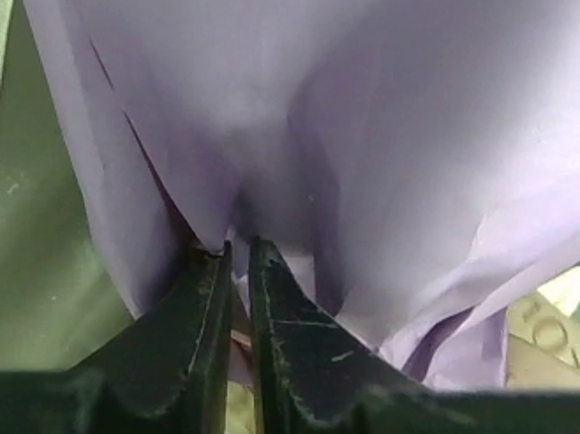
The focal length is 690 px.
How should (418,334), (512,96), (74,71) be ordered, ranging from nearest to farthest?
1. (74,71)
2. (512,96)
3. (418,334)

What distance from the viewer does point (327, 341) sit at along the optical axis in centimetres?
9.2

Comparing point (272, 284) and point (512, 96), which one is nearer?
point (272, 284)

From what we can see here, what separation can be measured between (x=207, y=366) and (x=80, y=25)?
7.1cm

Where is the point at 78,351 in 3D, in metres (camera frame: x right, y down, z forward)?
(-0.054, 0.034, 0.173)

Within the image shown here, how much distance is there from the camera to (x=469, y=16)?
0.486ft

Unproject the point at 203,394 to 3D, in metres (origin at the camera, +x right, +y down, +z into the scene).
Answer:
(-0.011, 0.022, 0.086)

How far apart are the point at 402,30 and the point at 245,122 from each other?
40 mm

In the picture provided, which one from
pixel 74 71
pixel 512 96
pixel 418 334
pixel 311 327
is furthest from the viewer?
pixel 418 334

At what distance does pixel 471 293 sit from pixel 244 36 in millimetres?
82

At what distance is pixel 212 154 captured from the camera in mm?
146

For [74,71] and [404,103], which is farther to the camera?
[404,103]

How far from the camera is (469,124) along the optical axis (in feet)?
0.49

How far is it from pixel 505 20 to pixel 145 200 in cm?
8.5

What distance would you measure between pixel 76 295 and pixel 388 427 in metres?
0.14

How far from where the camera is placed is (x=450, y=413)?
0.113 ft

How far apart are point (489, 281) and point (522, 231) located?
15 mm

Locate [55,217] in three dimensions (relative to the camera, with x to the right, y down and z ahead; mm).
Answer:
(-52, 0, 148)

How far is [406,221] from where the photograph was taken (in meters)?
0.15

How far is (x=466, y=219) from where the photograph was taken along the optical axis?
15.3cm

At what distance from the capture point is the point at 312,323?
3.89 inches

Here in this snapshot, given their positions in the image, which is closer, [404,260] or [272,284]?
[272,284]

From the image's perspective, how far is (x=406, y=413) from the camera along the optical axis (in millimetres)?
34
